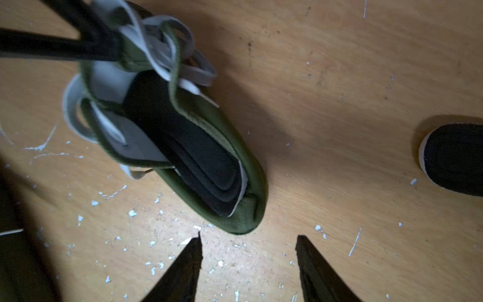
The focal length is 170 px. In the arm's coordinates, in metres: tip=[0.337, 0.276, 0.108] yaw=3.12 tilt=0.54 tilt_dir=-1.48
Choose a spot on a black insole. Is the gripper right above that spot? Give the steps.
Black insole: at (207, 167)
Where the gripper would land: (248, 213)
Error right in the picture ≈ -0.047 m
Error up in the picture ≈ 0.039 m
Picture right, in the arm's axes = (cos(yaw), sin(yaw)) = (cos(3.12), sin(3.12)) = (-1.000, 0.022)
Picture up, in the arm's axes = (-sin(yaw), cos(yaw)) = (-0.022, -1.000)
Move = error right * picture right + error up * picture up = -0.047 * (-1.000, 0.022) + 0.039 * (-0.022, -1.000) = (0.046, -0.040) m
Goal = tip + move = (0.337, 0.276) + (0.046, -0.040) = (0.383, 0.236) m
Distance to move = sqrt(0.046^2 + (-0.040)^2) = 0.061 m
Lined up (within 0.02 m)? 0.061 >= 0.02, so no
